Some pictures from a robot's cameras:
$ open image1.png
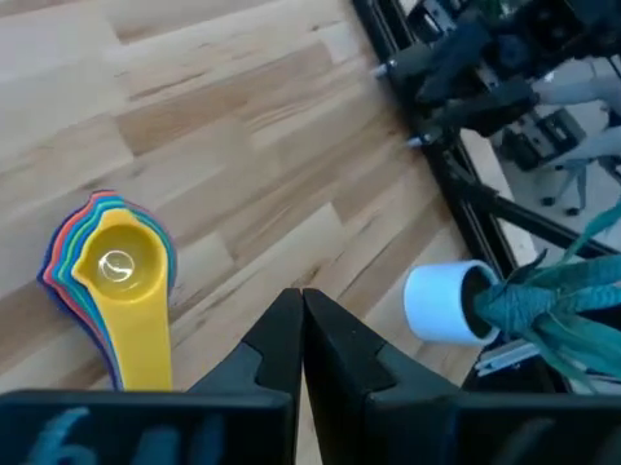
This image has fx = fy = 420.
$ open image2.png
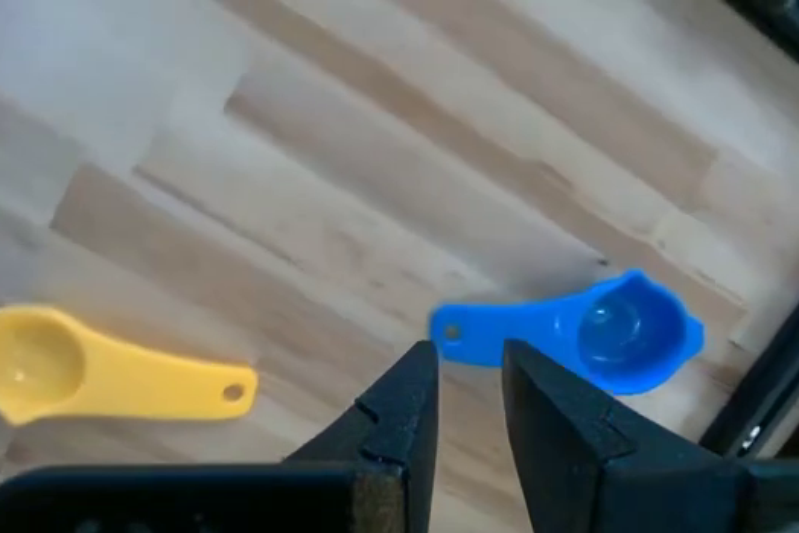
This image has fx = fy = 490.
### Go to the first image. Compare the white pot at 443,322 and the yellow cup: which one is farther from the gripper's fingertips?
white pot

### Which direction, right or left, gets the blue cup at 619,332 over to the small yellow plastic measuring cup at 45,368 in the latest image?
left

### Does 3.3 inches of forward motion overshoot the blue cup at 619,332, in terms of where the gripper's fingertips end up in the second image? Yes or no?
no

